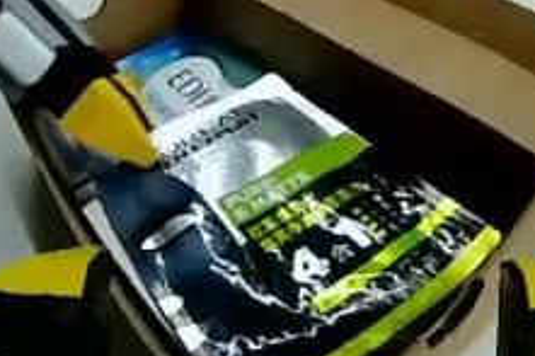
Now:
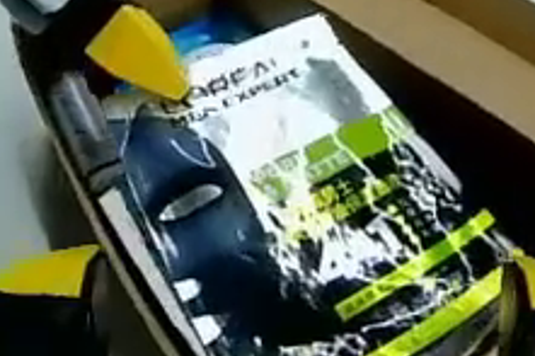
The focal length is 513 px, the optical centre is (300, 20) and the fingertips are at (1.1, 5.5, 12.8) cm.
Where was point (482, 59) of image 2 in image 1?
[442, 51]
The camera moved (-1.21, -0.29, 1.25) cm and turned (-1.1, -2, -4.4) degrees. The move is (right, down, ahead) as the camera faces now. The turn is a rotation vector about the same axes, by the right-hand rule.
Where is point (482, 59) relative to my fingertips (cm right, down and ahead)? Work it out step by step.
In image 1: (442, 51)
Lens distortion: too large to triangulate
Depth by eye ~ 30.7 cm
Right of the camera ~ 11.4 cm
Down from the camera ~ 2.4 cm
Offset = (right, down, depth) - fingertips = (11.4, 2.4, 30.7) - (1.1, 5.5, 12.8) = (10.3, -3.1, 17.9) cm
Between the fingers? no
